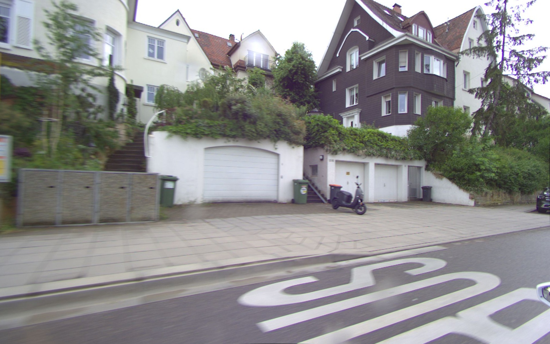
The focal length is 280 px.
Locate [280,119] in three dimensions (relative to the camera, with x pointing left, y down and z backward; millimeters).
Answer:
(-127, -2291, -12347)

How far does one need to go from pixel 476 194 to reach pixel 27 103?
2014 cm

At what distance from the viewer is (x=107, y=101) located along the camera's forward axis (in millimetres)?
11159

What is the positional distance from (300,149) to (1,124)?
10.2m

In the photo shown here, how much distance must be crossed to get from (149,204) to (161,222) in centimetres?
54

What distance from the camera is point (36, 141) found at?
7.44 m

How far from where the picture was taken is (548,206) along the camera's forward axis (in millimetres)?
13433

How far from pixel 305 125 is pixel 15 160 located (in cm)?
1191

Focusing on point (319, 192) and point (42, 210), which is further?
point (319, 192)

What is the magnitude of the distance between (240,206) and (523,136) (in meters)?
28.4

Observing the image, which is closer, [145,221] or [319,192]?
[145,221]

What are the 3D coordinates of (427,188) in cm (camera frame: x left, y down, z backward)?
(-936, 84, -1754)

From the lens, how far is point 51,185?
6310 millimetres

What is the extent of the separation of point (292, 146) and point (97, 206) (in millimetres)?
8341

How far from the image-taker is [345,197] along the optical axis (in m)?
11.1

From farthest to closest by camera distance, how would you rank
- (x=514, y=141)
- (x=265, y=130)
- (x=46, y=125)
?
(x=514, y=141)
(x=265, y=130)
(x=46, y=125)

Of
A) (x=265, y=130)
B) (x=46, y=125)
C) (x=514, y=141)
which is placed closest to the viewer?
(x=46, y=125)

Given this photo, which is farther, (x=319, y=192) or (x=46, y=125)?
(x=319, y=192)

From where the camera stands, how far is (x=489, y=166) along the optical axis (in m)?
15.9

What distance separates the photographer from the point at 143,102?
1806 centimetres

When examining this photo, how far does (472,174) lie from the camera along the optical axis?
15.6 metres

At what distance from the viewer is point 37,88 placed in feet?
27.2

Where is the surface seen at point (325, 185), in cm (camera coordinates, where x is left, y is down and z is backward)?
(-243, 54, -1418)
